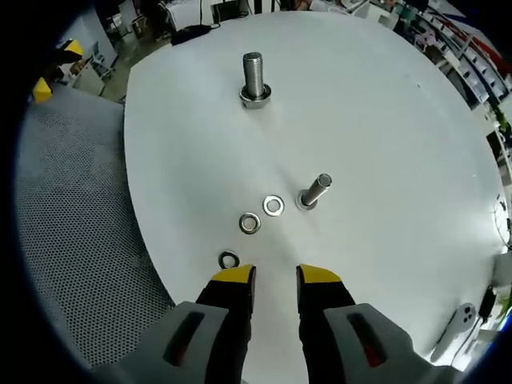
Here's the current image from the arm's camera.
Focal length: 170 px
[request] need width of the small metal washer seen at [269, 199]
Report lengths in centimeters. Tell me briefly.
[reply] Probably around 1.9 cm.
[request] Please report the distance between the lens and the small metal washer seen at [269, 199]. Report lengths in centimeters. Tell me briefly.
[reply] Looks like 15.6 cm.
